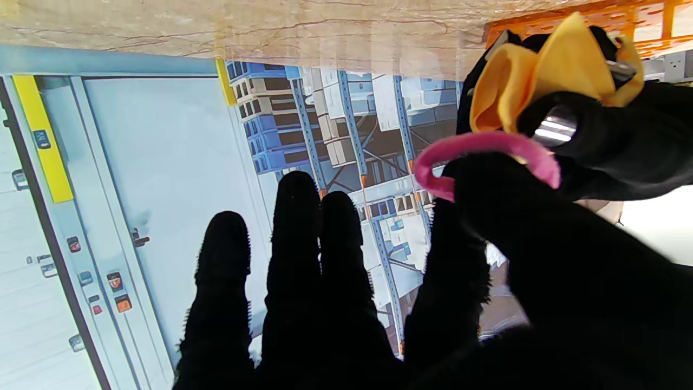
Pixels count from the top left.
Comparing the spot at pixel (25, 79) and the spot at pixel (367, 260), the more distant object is the spot at pixel (367, 260).
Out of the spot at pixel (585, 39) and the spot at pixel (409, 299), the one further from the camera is the spot at pixel (409, 299).
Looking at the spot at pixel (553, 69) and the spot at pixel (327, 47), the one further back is the spot at pixel (327, 47).
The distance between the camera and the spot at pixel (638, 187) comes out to 12.6 centimeters.
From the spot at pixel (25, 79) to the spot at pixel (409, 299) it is 68.9 centimeters.
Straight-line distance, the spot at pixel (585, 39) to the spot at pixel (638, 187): 6.7 centimeters.
